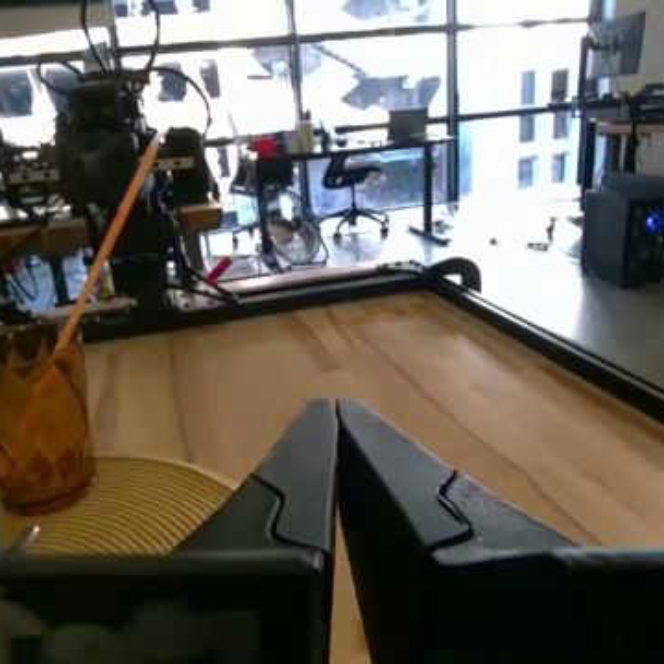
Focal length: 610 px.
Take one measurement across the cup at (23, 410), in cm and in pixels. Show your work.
Actual size ≈ 13.0 cm
Edges: (7, 328), (43, 511)
Size in pixels = √((43 − 7)² + (511 − 328)²) = 187 px
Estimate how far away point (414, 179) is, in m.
4.49
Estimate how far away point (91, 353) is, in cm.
70.3
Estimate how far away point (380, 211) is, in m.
4.50
